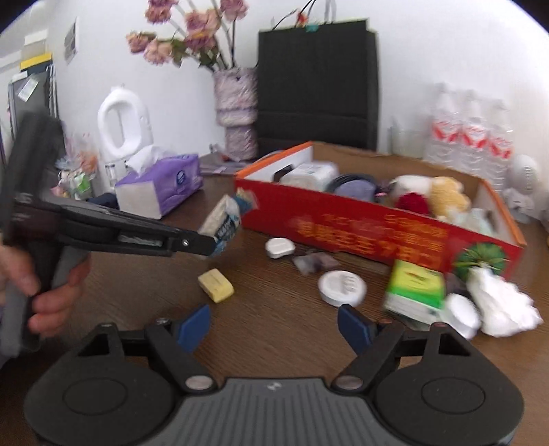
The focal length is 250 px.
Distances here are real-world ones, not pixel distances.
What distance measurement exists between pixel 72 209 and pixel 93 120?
169.7 cm

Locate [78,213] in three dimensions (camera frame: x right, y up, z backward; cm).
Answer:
(-10.8, 1.9, -10.9)

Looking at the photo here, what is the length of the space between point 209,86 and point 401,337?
2.706 feet

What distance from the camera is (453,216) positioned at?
10.94 inches

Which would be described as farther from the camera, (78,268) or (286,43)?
(286,43)

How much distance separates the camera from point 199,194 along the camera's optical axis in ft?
1.465

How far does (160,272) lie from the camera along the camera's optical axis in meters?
0.264

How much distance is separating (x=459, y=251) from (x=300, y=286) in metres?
0.158

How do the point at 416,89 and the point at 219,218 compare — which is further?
the point at 416,89

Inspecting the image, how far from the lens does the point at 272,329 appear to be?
0.199 metres

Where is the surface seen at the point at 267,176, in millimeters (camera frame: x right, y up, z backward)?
(-11, 100, -352)

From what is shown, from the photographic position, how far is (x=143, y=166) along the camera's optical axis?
0.349 meters

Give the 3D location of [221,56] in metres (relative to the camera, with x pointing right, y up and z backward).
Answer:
(-0.125, 0.448, -0.467)

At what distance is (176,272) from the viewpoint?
264 mm

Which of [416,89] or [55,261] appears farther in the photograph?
[416,89]

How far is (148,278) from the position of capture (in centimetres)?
25.7

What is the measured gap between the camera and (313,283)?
241 millimetres

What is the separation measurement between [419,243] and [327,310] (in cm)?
10.8

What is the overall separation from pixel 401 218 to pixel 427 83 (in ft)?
1.349

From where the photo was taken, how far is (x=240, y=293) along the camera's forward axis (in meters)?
0.234

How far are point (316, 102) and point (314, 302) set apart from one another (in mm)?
401

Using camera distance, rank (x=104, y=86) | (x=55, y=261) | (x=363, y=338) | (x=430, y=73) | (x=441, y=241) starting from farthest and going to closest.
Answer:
(x=104, y=86) → (x=430, y=73) → (x=441, y=241) → (x=55, y=261) → (x=363, y=338)

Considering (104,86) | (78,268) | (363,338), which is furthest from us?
(104,86)
